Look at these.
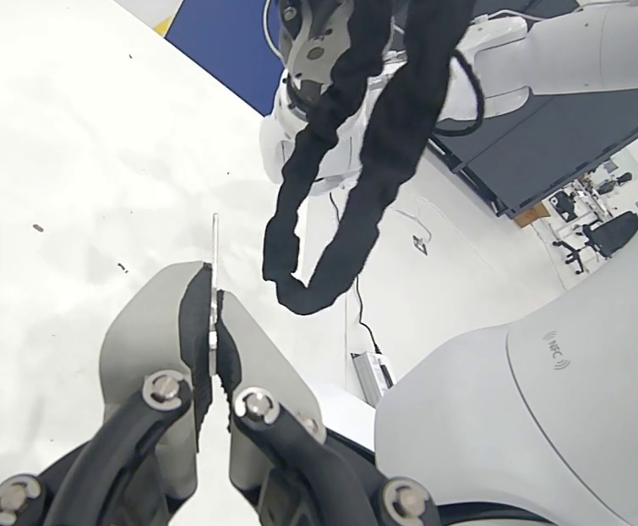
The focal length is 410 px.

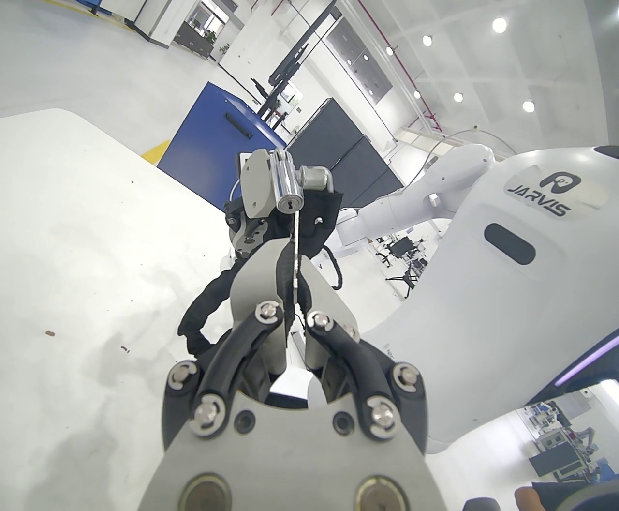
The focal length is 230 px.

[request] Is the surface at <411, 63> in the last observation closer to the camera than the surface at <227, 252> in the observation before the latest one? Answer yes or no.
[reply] no
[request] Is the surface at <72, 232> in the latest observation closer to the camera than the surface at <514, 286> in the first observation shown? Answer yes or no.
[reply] yes
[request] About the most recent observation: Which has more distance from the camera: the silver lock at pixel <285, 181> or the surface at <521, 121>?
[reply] surface at <521, 121>
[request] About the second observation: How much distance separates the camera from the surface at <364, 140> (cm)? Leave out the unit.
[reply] 386
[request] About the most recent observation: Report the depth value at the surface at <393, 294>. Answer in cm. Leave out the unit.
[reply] 494
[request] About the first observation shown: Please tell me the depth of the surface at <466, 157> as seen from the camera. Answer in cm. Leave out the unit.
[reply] 461
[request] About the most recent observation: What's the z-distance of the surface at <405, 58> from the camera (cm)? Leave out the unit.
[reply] 504
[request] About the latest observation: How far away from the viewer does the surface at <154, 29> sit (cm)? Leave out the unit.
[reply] 395
